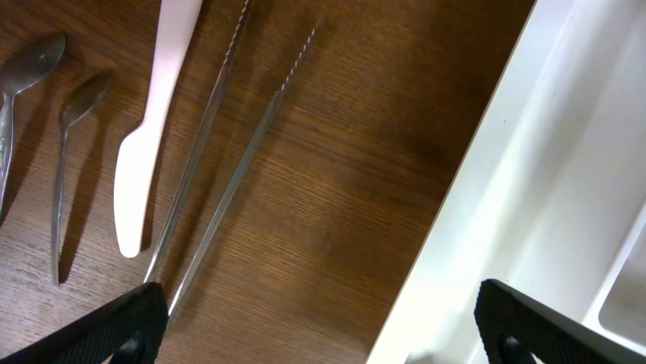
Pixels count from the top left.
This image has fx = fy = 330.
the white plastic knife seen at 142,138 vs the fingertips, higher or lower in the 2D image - higher
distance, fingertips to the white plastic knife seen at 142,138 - 6.2 inches
